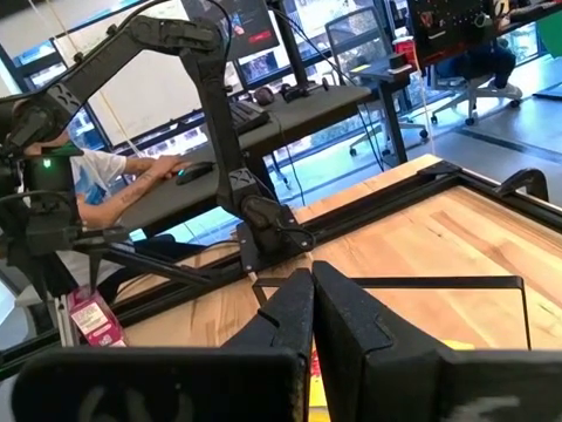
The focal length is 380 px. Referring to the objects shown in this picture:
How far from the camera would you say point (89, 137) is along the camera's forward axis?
3.224 metres

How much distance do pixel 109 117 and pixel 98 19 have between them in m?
0.823

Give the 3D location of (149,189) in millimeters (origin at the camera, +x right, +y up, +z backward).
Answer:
(-443, 73, -1269)

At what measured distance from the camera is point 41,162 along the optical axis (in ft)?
1.623

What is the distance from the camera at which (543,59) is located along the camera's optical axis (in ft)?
12.735

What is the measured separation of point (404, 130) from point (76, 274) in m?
3.525

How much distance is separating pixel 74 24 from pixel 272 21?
2977mm

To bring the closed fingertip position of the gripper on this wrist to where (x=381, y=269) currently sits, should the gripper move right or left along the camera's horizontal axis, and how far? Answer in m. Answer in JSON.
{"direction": "right", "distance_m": 0.145}

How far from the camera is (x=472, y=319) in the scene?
444mm

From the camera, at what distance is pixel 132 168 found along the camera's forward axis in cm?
150.9

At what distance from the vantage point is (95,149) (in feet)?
10.697

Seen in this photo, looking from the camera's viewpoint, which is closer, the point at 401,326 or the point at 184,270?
the point at 401,326

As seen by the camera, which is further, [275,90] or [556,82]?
[556,82]

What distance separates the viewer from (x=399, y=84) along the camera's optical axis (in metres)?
2.718

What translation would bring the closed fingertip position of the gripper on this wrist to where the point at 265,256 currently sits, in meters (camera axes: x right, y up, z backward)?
(-0.038, -0.064, -0.591)

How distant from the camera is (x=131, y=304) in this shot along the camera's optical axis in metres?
0.744

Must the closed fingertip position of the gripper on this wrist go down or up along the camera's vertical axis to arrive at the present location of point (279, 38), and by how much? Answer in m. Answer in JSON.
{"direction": "up", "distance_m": 0.479}

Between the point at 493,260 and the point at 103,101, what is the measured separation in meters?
3.308

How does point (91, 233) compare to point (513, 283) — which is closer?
point (513, 283)

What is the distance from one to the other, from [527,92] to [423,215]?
3.650 m

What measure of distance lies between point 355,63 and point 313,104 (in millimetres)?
2570

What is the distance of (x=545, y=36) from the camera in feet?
11.877

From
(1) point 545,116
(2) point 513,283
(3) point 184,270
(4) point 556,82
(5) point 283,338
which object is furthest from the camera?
(4) point 556,82

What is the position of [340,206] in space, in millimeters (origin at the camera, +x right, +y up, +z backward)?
(126, 9, -811)

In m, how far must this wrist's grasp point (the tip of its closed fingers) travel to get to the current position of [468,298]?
0.438

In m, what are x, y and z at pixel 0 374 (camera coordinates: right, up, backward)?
(-0.530, -0.309, -0.700)

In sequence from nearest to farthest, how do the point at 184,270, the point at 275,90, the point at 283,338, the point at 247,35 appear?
the point at 283,338 → the point at 184,270 → the point at 247,35 → the point at 275,90
